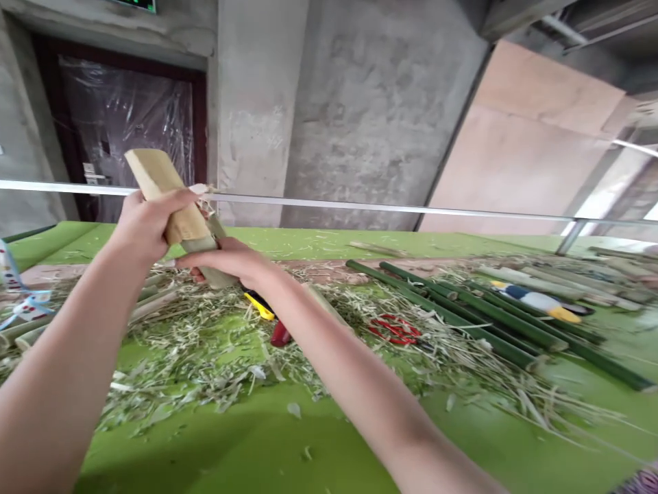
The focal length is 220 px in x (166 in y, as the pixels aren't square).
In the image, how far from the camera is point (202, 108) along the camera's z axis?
1.51m

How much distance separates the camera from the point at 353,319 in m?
0.45

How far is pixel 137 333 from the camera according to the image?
290 mm

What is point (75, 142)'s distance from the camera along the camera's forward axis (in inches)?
45.80

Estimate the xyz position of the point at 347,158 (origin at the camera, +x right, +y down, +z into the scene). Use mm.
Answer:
(173, -1234, 2381)

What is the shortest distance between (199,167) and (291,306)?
1956 millimetres

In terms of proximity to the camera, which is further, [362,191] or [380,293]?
[362,191]

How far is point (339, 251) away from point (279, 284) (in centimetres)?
76.7

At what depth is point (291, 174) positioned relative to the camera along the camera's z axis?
207.1 cm

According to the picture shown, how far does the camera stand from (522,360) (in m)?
0.41

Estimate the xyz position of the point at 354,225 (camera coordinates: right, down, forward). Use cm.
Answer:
(30.3, -37.5, 295.9)

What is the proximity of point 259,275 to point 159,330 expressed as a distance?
0.864ft

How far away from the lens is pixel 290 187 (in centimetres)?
216.1

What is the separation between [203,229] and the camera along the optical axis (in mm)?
210

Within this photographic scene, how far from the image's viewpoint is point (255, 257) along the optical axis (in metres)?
0.22

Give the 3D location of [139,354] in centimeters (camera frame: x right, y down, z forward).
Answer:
(-26.5, 20.3, 26.0)

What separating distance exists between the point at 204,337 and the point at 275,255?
0.48 meters

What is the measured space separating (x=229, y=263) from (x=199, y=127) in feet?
6.84

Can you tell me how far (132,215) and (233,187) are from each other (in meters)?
1.50
